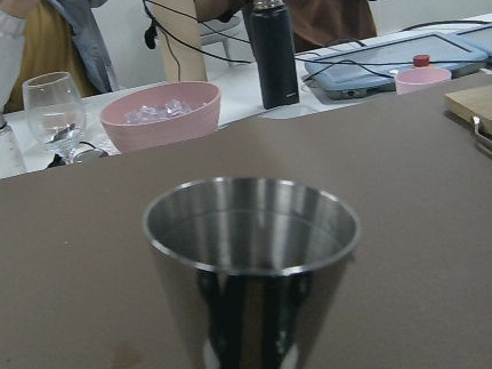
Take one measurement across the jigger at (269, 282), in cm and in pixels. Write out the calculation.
Actual size ≈ 6.4 cm
Opposite edges: (162, 282), (338, 282)
Apparent size = 338 - 162 = 176 px
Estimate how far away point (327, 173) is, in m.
0.50
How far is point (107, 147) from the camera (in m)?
0.89
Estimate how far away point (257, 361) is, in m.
0.18
